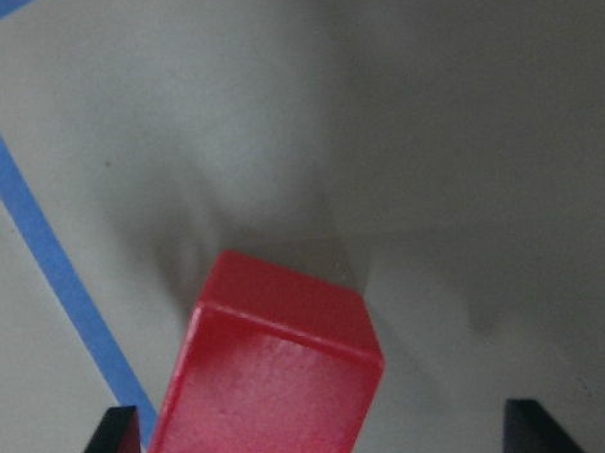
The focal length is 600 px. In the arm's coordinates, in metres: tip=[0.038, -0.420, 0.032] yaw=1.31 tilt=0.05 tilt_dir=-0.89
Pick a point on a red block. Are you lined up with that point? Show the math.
Red block: at (277, 373)
Where the gripper would land: (317, 415)
Error right in the picture ≈ -0.010 m
Error up in the picture ≈ 0.017 m
Picture right, in the arm's axes = (cos(yaw), sin(yaw)) = (cos(1.31), sin(1.31)) = (0.258, 0.966)
Picture up, in the arm's axes = (-sin(yaw), cos(yaw)) = (-0.966, 0.258)
Move = error right × picture right + error up × picture up = -0.010 × (0.258, 0.966) + 0.017 × (-0.966, 0.258) = (-0.019, -0.005) m
Target = tip + move = (0.038, -0.420) + (-0.019, -0.005) = (0.019, -0.425) m
Length of the move = √((-0.019)² + (-0.005)²) = 0.01965 m
Lined up (within 0.02 m)? 0.01965 < 0.02, so yes
